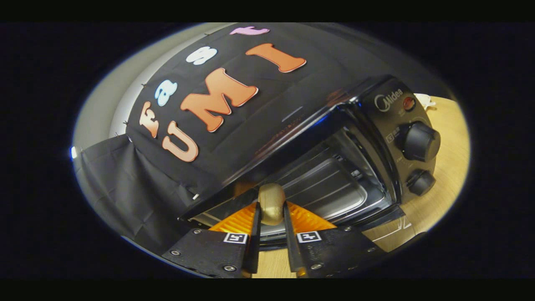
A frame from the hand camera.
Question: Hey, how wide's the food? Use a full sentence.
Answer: The physical width of the food comes out to 0.026 m.

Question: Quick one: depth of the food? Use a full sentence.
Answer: Looking through the camera, the food is about 0.133 m away.

